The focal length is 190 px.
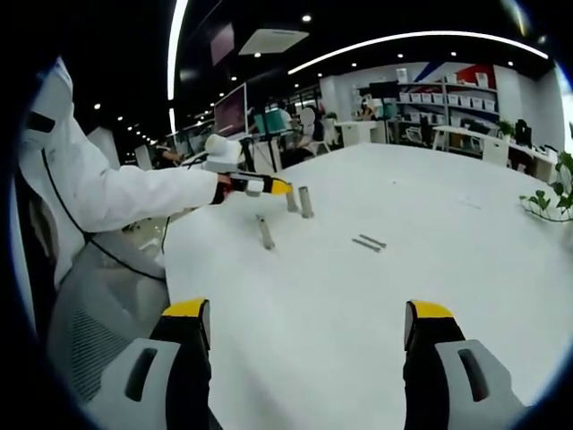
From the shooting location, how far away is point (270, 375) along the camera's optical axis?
5.54 inches

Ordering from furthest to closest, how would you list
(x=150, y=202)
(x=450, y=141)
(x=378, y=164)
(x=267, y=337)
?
(x=450, y=141) > (x=378, y=164) > (x=150, y=202) > (x=267, y=337)

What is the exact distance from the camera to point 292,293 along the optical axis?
9.36 inches

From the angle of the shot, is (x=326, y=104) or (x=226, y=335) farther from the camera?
(x=326, y=104)

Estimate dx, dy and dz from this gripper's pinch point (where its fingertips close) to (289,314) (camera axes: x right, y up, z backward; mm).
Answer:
(-15, -53, -83)

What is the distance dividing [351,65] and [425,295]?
6772 millimetres

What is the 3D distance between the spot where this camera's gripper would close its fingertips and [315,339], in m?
0.083

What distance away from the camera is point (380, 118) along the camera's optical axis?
138.10 inches

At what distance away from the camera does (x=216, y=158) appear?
0.326m

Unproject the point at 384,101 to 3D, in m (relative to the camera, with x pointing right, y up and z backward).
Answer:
(2.072, 2.848, -3.620)

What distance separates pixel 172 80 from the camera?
8.215ft

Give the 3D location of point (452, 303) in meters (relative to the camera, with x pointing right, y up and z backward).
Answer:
(0.185, -0.101, -0.156)

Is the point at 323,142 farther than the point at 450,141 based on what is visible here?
No

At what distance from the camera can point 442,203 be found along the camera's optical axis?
1.125ft

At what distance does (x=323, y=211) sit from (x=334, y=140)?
3517 millimetres

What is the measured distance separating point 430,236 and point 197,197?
42.1 cm

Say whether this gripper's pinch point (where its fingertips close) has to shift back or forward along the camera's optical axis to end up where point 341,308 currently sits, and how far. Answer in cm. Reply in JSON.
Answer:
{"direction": "forward", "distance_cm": 7.6}

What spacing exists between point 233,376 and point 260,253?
0.217 metres

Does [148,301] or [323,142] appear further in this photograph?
[323,142]

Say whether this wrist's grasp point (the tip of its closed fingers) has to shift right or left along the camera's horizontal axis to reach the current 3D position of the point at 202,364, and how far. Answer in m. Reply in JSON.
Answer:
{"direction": "left", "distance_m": 0.047}

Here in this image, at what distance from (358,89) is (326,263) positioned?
636.9cm

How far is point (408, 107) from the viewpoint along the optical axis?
4049mm

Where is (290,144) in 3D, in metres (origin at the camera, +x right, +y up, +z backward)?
(-0.123, 1.086, -2.620)

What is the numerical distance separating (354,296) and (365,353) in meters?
0.079

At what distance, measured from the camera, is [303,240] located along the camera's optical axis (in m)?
0.337

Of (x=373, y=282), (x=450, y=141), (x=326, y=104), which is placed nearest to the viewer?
(x=373, y=282)

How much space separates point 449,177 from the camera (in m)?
0.455
